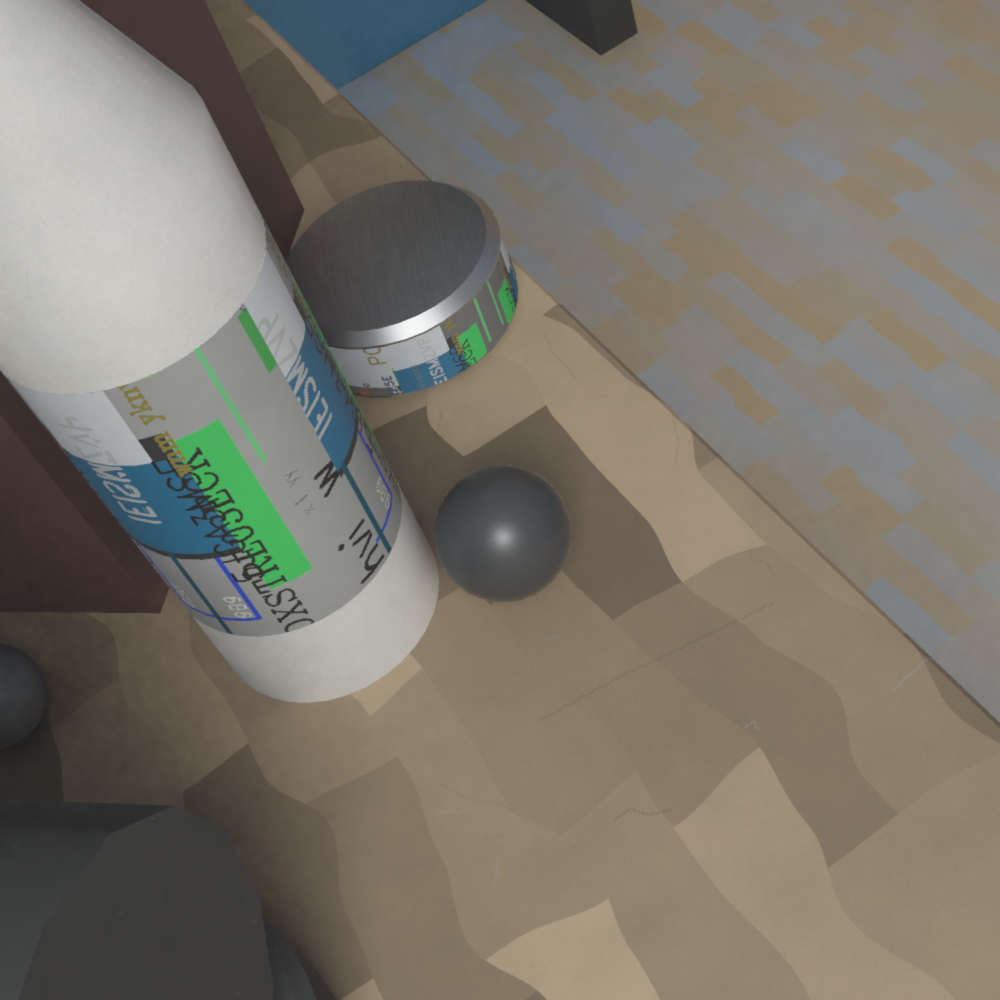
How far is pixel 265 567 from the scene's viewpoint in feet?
1.321

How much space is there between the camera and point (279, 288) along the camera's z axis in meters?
0.365

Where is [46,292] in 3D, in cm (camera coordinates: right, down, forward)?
(-9.9, -4.5, 31.9)

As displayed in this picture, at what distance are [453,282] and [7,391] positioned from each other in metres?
0.160

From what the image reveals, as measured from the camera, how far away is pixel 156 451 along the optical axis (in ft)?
1.185

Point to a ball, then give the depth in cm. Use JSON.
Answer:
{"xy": [503, 533], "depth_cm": 43.1}

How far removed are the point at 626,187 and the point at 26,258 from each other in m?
1.717

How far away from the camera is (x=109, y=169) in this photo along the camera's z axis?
31.2 cm

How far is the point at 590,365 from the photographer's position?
0.515 metres

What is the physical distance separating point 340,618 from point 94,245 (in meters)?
0.152

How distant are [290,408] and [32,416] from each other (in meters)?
0.101

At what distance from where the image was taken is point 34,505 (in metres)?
0.454

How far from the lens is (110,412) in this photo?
35.0cm

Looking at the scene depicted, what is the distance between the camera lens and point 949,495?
60.63 inches

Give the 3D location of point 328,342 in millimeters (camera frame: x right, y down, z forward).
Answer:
(-60, -55, 511)

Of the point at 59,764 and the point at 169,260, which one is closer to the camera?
the point at 169,260

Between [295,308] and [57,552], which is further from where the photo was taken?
[57,552]
